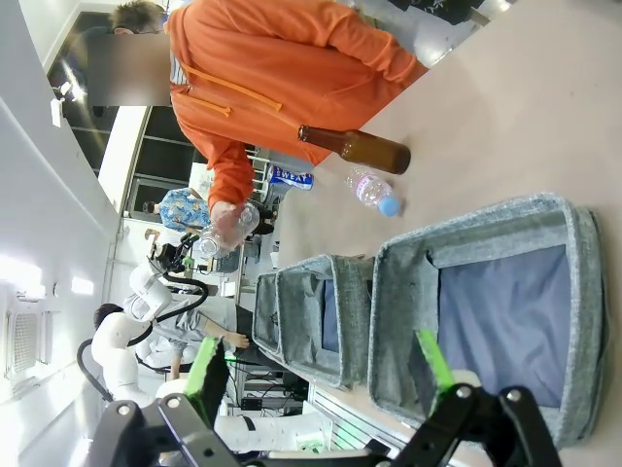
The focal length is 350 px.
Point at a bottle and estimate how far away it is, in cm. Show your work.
Pixel: (362, 148)
Opposite edges: (299, 129), (409, 163)
Span in the image = √((409 - 299)² + (163 - 129)²) = 115 px
Actual span ≈ 19.3 cm
Distance = focal length · actual span / span in the image = 350 · 19.3 / 115 = 58.7 cm
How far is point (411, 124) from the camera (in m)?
0.579
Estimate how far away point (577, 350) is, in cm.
19.5
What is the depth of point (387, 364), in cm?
44.7
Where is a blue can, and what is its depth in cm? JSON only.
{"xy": [301, 180], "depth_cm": 102.6}
